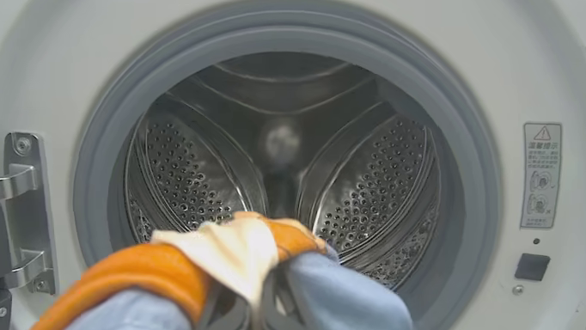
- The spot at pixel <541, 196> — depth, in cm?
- About 32.2 cm.
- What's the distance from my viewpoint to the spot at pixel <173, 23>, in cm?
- About 27.7 cm.
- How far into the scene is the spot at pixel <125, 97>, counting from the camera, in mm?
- About 285 mm.
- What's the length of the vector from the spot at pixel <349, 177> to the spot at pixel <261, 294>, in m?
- About 0.565 m.
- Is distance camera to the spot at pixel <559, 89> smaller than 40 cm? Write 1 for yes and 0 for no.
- 1
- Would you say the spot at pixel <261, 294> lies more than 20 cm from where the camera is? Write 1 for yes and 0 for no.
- 0
